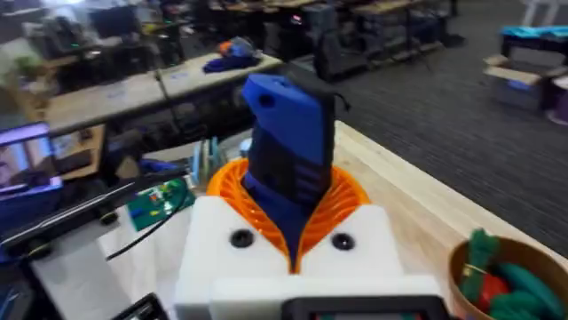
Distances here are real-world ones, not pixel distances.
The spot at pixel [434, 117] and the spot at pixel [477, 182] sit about 0.97 m from each other.
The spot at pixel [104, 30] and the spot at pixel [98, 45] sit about 0.57 m from each other.
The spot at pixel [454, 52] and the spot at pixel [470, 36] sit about 0.74 m from each other.
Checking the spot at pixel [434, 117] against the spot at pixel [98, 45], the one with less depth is the spot at pixel [434, 117].
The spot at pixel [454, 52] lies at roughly 4.30 m from the camera.
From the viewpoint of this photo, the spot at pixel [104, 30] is 4.38 m away.
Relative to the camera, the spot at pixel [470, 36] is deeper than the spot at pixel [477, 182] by 2.67 m.
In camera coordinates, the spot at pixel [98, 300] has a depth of 0.33 m.
